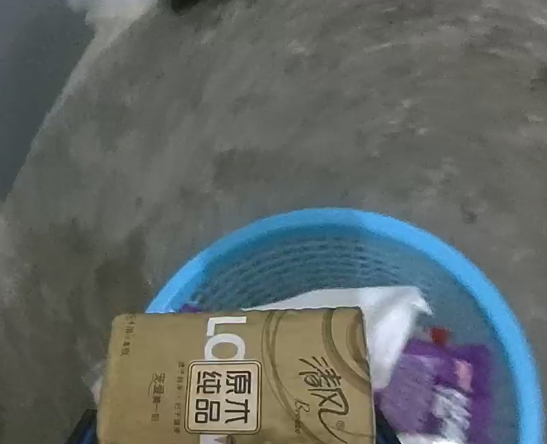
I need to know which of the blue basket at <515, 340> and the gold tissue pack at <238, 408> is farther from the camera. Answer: blue basket
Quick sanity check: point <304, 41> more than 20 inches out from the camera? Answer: Yes
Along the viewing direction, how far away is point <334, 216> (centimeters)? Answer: 25.7
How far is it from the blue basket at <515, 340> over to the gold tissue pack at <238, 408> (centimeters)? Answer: 14.8
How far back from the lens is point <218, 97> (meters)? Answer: 0.668
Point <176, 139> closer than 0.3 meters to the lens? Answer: No
